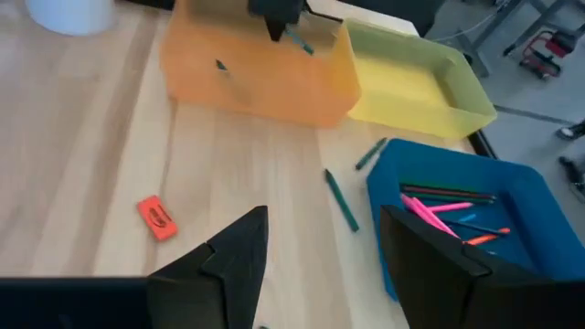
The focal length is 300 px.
### Lining up with the red eraser located at 157,217 — what's the left/right and up/down move for the gripper?
A. 5.6 inches right and 3.6 inches up
B. 5.6 inches right and 3.6 inches down
C. 5.6 inches left and 3.6 inches up
D. 5.6 inches left and 3.6 inches down
D. 5.6 inches left and 3.6 inches down

### Compute the distance along the gripper's forward axis from the finger tips to the red eraser located at 157,217.
A. 6.0 inches
B. 9.4 inches
A. 6.0 inches

